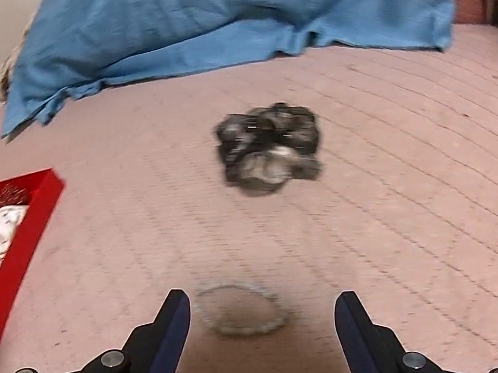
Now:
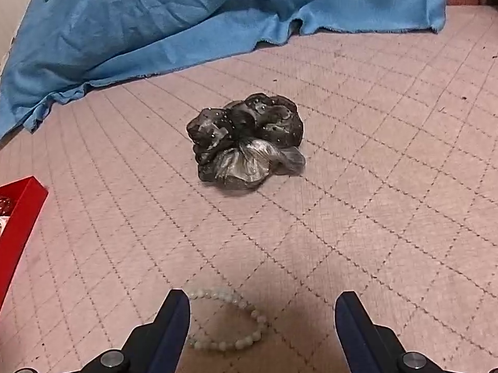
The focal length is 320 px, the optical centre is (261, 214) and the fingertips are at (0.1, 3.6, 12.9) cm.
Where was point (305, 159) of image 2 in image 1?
[322, 165]
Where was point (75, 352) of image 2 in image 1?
[98, 338]
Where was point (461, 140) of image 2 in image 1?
[462, 154]
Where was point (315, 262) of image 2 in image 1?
[331, 257]
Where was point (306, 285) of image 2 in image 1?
[324, 277]
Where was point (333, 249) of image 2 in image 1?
[347, 246]
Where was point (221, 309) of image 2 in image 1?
[246, 298]
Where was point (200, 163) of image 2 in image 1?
[225, 164]
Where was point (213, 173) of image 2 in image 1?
[236, 174]
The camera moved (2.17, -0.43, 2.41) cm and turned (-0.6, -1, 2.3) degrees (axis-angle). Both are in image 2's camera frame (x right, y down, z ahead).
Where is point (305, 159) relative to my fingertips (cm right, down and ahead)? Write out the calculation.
In image 1: (322, 165)
Lens distortion: small
With the camera's turn undone = (322, 165) rotated by (0.6, 1, -2.3) degrees = (326, 159)
Disparity in x = 326 - 305 = 21 px
Pixels from centre = 326 - 261 = 65 px
Depth = (focal length × move right - pixels from centre × move ahead) / disparity = (320 × 2.17 - 65 × 2.41) / 21 = (694.4 - 156.65) / 21 = 537.75 / 21 = 25.6 cm
Right of the camera = (x - centre x) × depth / focal length = (305 - 261) × 25.6 / 320 = 3.5 cm
Down from the camera = (y - centre y) × depth / focal length = (159 - 214) × 25.6 / 320 = -4.4 cm
From the fingertips = (right, down, depth) - fingertips = (3.5, -4.4, 25.6) - (0.1, 3.6, 12.9) = (3.4, -8.0, 12.7) cm
Between the fingers? no
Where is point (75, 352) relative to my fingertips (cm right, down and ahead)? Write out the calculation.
In image 1: (98, 338)
Lens distortion: too large to triangulate
Depth by eye ≈ 20.9 cm
Right of the camera ≈ -15.1 cm
Down from the camera ≈ 11.2 cm
From the fingertips = (right, down, depth) - fingertips = (-15.1, 11.2, 20.9) - (0.1, 3.6, 12.9) = (-15.2, 7.6, 8.0) cm
Between the fingers? no
